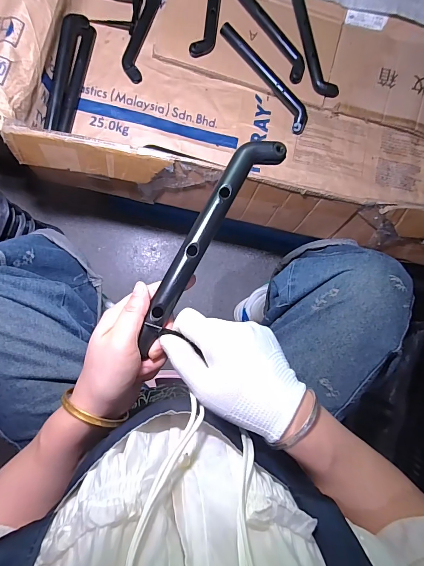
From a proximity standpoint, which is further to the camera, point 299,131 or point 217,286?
point 217,286

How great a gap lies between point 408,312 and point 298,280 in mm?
144

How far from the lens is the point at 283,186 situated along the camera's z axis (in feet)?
1.74

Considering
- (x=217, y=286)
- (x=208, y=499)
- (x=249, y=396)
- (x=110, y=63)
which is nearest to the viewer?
(x=208, y=499)

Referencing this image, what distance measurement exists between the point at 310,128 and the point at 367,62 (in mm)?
173

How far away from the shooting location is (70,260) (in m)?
0.60

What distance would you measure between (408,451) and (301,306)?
653 millimetres

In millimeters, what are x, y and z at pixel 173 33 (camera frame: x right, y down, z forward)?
(-75, -478, 618)

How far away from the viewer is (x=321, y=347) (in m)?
0.44

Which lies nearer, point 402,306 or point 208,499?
point 208,499

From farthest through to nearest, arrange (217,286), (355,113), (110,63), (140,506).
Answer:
(217,286) > (355,113) > (110,63) > (140,506)

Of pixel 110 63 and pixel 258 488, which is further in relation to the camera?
pixel 110 63

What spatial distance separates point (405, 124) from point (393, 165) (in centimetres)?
8.0

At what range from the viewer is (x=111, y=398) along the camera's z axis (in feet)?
0.88

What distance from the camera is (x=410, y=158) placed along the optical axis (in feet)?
2.27

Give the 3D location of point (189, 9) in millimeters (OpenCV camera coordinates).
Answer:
(-43, -520, 615)

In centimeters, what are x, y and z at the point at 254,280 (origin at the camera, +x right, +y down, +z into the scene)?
(11.2, -0.7, 88.5)

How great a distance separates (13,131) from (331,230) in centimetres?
55.4

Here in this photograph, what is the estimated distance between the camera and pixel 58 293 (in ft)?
1.51

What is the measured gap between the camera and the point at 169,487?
0.773 feet

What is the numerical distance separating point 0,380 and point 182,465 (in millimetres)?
273

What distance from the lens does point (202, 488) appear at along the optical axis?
0.24m

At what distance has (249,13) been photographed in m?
0.63
